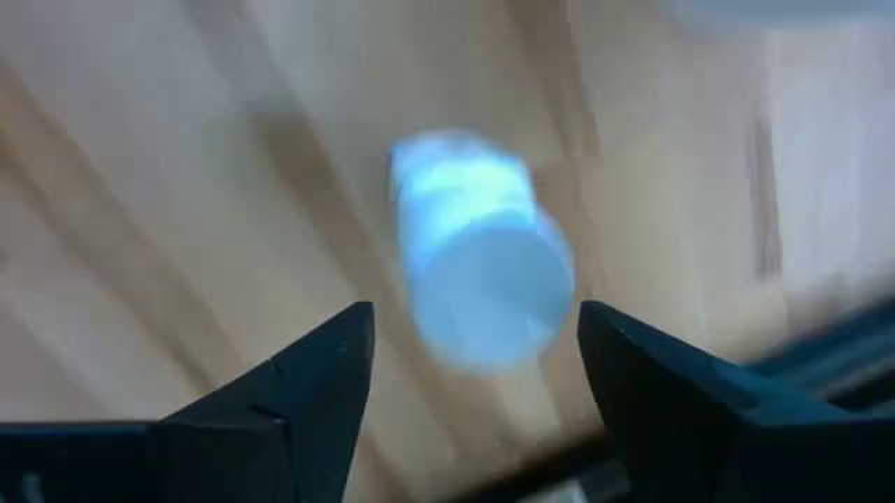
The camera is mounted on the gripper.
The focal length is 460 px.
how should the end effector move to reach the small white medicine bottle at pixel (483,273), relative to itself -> left by 0.4 centimeters, up by 2.0 centimeters and back by 1.2 centimeters
